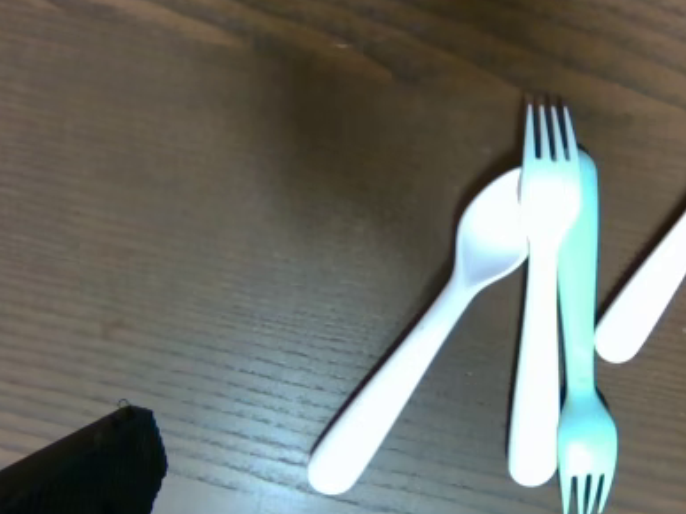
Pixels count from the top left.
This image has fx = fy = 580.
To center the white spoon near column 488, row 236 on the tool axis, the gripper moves 0.027 m to the right and 0.032 m down.
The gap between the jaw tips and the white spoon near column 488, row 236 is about 0.149 m.
